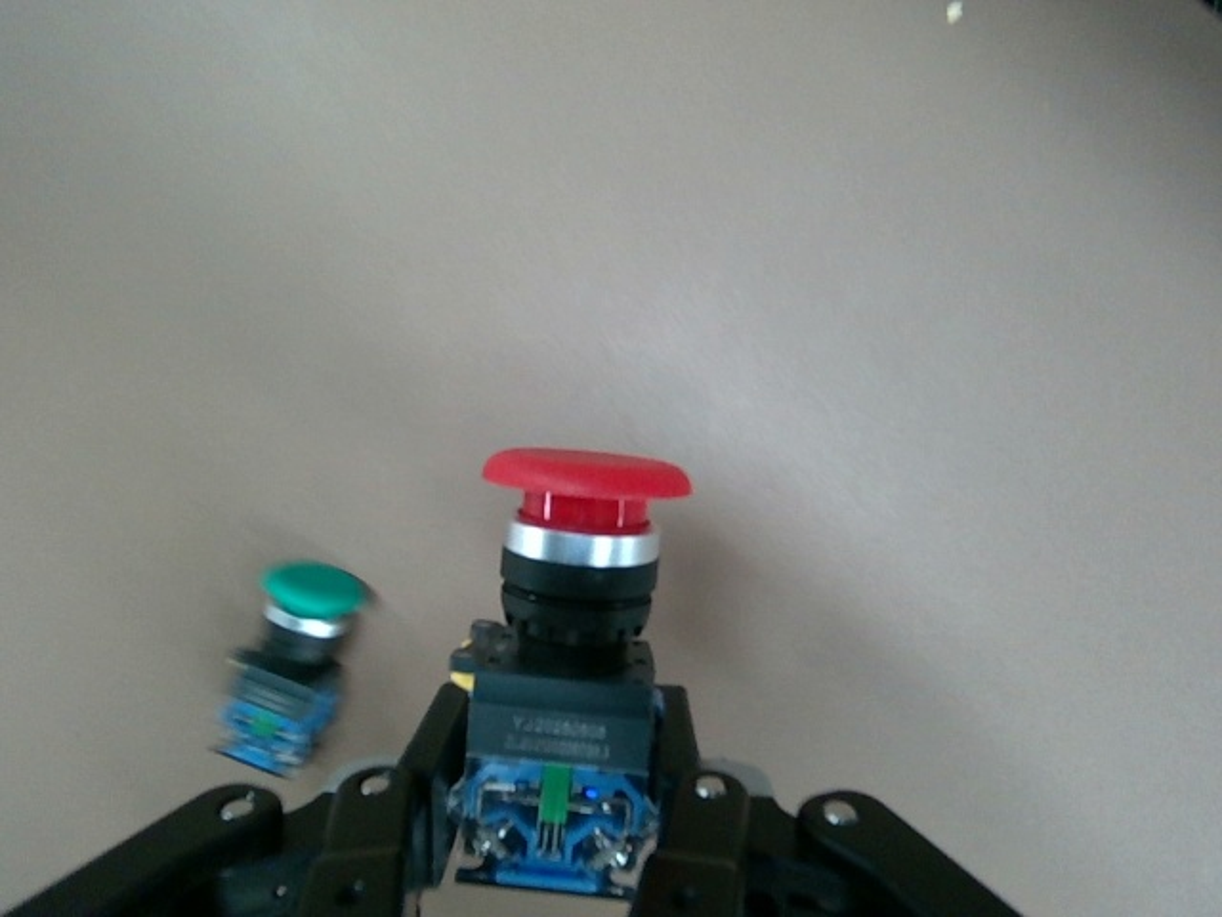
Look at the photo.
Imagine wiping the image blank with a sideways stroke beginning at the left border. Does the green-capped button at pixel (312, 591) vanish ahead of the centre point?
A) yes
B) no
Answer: A)
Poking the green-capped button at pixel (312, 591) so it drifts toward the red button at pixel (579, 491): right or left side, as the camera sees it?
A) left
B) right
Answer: A)
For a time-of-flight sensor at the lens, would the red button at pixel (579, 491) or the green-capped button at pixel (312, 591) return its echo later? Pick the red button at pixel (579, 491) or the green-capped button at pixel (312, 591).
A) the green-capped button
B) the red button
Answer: A)
